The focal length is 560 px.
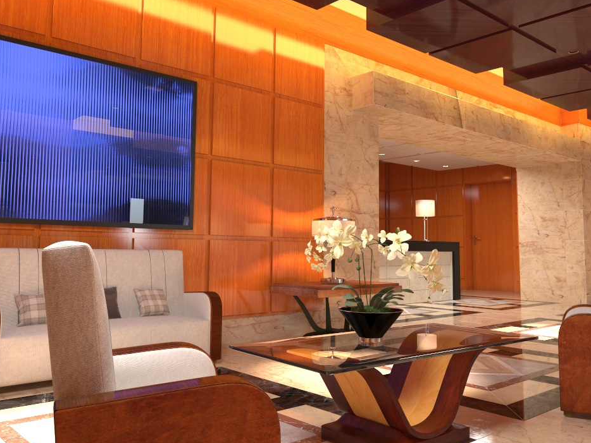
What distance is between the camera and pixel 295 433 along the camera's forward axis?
296 cm

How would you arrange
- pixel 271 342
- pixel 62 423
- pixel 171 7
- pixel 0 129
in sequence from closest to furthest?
1. pixel 62 423
2. pixel 271 342
3. pixel 0 129
4. pixel 171 7

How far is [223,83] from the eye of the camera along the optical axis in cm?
573

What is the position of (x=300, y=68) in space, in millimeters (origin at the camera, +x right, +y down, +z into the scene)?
(55, -1779, 6430)

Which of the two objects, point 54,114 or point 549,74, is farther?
point 549,74

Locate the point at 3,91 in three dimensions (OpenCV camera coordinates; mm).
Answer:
(-2254, -1006, 4277)

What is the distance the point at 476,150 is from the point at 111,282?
23.9ft

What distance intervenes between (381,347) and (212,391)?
138 cm

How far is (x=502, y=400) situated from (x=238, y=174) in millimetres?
3310

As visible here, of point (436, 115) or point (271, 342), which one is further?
point (436, 115)

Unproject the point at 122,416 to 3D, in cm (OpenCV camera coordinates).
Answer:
(-42, 47, 138)

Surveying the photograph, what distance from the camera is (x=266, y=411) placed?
4.99ft

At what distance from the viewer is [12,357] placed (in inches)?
144

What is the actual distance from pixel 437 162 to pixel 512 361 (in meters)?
7.97

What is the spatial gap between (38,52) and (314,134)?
10.2 feet

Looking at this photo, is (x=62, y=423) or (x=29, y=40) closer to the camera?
(x=62, y=423)

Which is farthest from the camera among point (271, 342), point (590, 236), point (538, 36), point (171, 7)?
point (590, 236)

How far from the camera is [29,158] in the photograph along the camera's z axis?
4.40 meters

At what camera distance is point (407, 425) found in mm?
2608

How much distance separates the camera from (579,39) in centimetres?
605

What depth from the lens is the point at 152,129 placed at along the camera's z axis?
16.8 ft

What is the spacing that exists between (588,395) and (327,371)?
1928mm

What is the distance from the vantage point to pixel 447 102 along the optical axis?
310 inches
